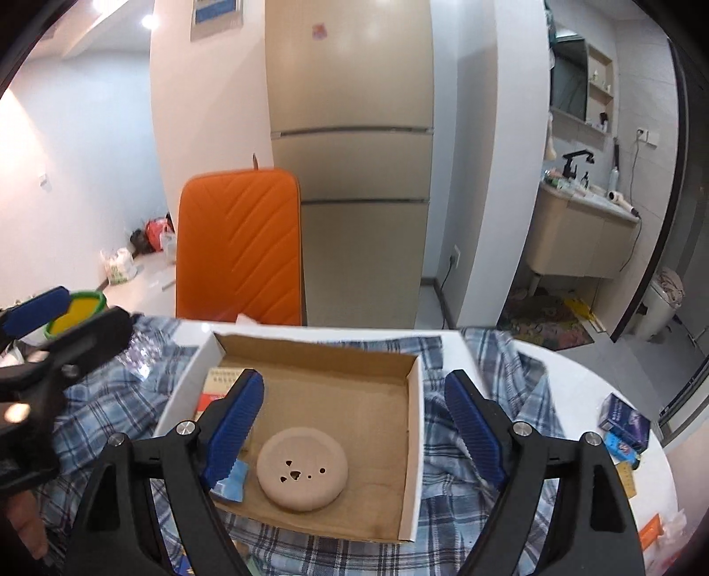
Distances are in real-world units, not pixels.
* **range pixel column 251, row 115 to pixel column 391, row 277:** 107cm
* **pixel column 391, row 277 range from camera:** 105cm
* **which nearer pixel column 543, row 279 or pixel column 251, row 115:** pixel column 251, row 115
* **pixel column 307, row 472 distance from viewpoint:** 20cm
* **measured depth of pixel column 172, row 343:** 33cm
* **estimated 3D distance, pixel column 333, row 263 to pixel column 172, row 343:** 73cm
* **pixel column 333, row 263 depth from viewpoint:** 101cm
* **sensor-to-pixel column 356, row 161 distance:** 78cm
